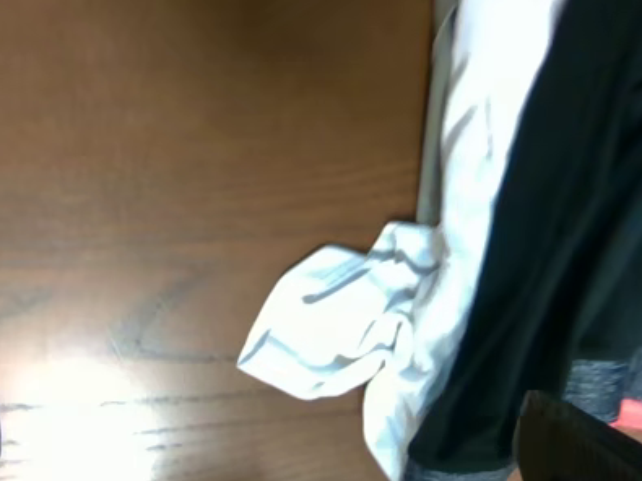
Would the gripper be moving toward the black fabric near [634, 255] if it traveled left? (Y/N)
N.

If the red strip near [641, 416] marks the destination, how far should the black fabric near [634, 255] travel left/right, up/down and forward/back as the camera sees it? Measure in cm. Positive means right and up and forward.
[3, -10, 4]

